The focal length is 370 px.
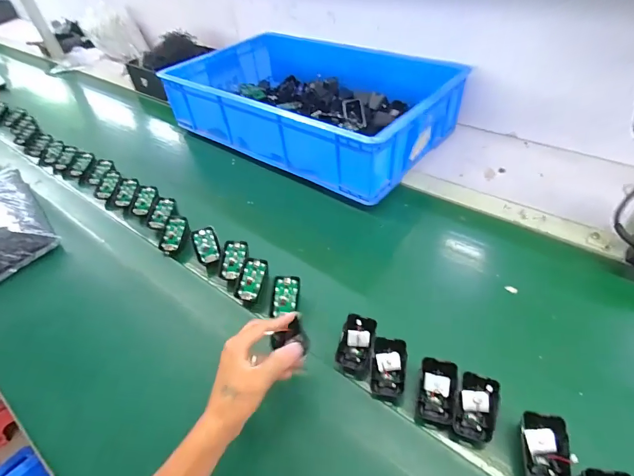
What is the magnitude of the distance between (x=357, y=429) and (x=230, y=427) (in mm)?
167

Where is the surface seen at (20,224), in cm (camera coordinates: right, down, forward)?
(-57.8, -2.6, 71.9)

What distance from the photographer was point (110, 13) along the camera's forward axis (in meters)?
1.42

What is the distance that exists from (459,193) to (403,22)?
515 mm

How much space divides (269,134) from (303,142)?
4.28 inches

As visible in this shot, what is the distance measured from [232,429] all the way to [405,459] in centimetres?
20.3

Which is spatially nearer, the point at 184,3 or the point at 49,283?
the point at 49,283

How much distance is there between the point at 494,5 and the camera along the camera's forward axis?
811 millimetres

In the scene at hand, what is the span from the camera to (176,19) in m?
1.49

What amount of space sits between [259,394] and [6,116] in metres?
1.29

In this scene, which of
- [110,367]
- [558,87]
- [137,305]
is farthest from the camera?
[558,87]

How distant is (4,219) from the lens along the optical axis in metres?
0.73

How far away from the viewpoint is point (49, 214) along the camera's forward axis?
0.79 meters

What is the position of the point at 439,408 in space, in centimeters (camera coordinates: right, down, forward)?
(14.5, 20.2, 43.8)

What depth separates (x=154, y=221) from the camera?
0.72 meters

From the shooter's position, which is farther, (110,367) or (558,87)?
(558,87)

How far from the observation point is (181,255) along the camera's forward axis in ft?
2.22

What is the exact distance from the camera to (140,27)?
4.916 ft

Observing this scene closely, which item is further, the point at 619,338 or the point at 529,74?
the point at 529,74

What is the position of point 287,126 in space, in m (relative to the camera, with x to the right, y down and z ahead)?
(-0.058, -0.220, 0.726)

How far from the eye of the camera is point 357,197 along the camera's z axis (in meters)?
0.71

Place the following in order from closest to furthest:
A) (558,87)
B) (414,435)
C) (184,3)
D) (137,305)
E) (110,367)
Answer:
1. (414,435)
2. (110,367)
3. (137,305)
4. (558,87)
5. (184,3)

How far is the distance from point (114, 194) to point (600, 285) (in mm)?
950
